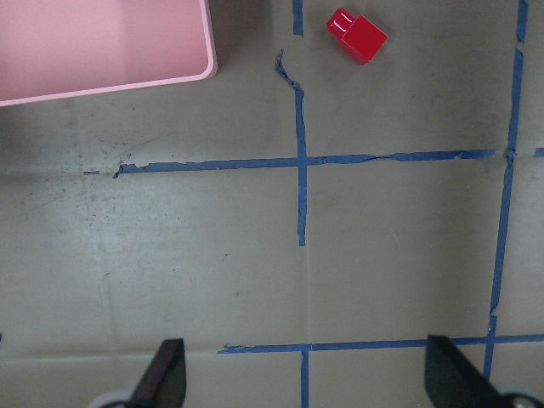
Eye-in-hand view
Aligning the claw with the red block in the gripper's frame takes 3 inches to the right and 8 inches up.
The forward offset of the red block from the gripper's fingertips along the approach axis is 10 inches.
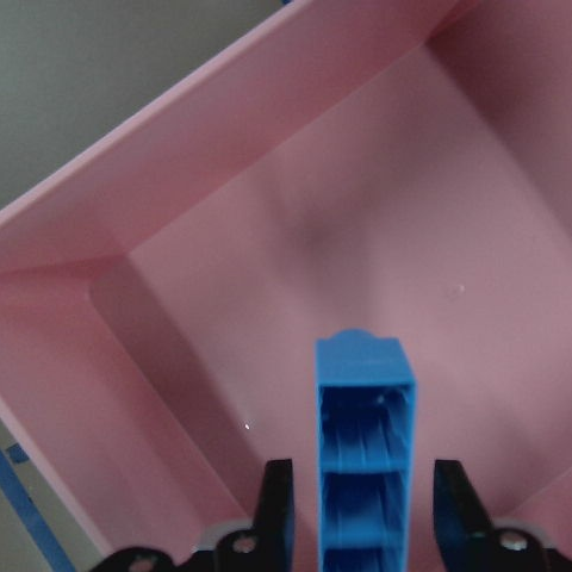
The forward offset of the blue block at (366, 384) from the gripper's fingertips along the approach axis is 1 inch.
